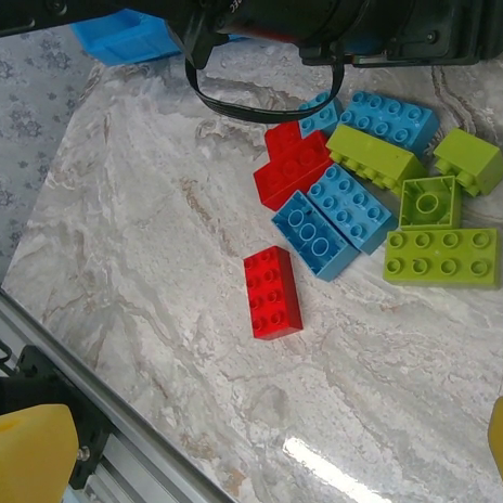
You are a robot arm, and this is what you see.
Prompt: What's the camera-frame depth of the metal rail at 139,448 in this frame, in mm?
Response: approximately 374 mm

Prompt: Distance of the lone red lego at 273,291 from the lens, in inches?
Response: approximately 12.0 in

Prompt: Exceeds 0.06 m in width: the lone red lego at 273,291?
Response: no

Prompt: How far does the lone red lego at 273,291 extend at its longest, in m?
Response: approximately 0.066 m

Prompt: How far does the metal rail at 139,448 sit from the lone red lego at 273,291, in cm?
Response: approximately 20.1 cm

